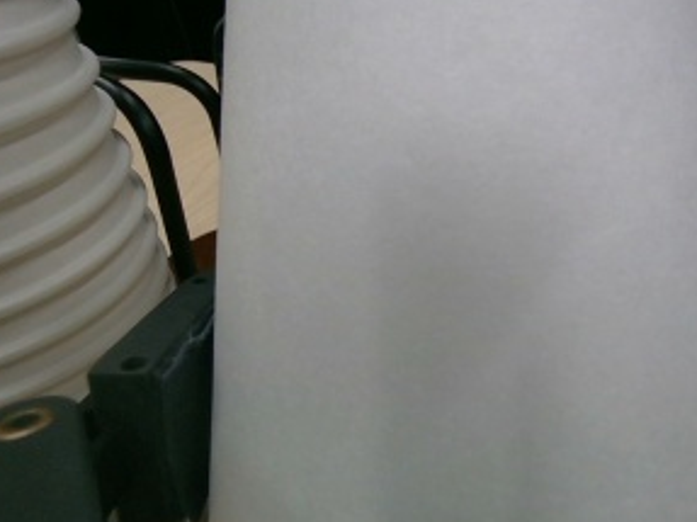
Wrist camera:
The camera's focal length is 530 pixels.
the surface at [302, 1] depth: 62 mm
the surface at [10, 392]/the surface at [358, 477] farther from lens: The surface at [10, 392]
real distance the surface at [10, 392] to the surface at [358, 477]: 111 mm
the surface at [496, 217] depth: 56 mm
